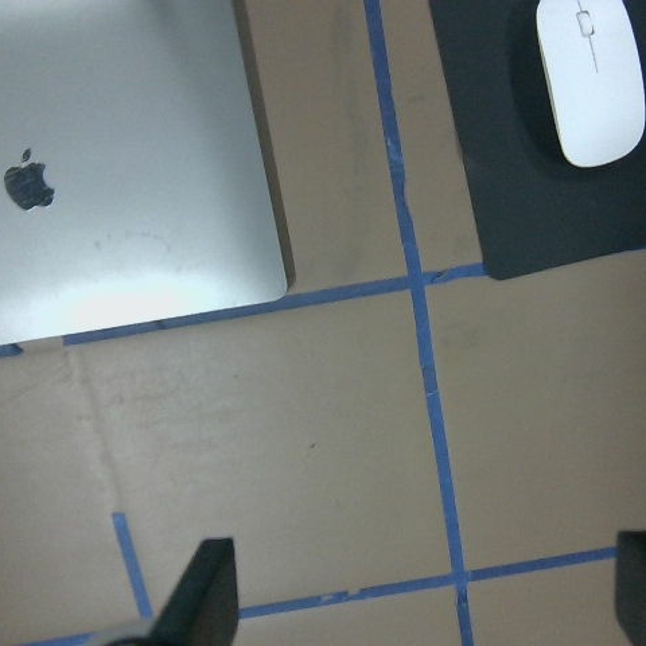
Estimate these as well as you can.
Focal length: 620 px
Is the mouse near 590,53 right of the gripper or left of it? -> right
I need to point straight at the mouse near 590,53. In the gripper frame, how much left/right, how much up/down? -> right by 0.120 m; up by 0.204 m
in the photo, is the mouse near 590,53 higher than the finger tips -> yes
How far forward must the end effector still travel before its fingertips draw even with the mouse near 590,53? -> approx. 0.245 m
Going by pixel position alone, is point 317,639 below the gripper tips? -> yes
